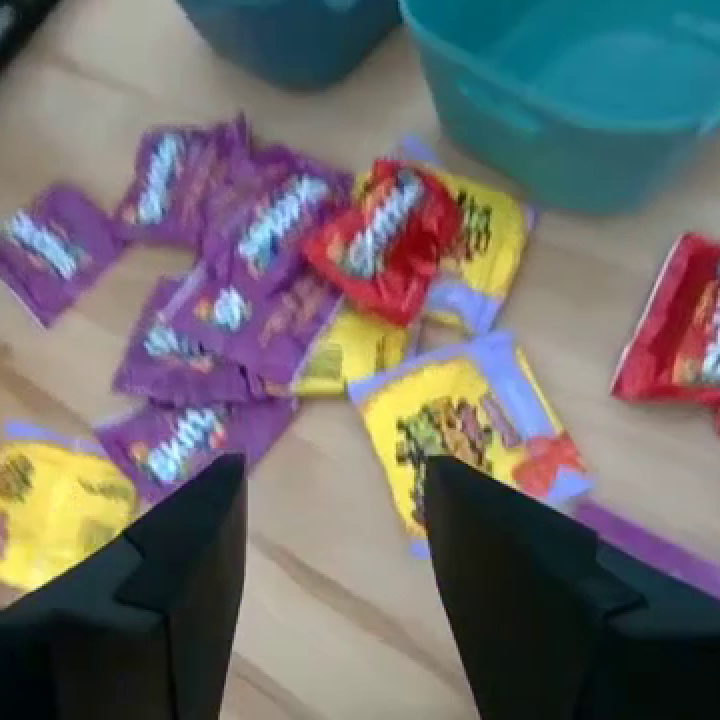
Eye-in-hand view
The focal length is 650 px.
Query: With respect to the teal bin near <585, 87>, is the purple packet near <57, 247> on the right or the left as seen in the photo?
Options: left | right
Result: left
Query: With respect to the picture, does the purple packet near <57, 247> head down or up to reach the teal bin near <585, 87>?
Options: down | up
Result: up
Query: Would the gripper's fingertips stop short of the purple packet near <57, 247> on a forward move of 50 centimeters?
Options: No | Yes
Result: No
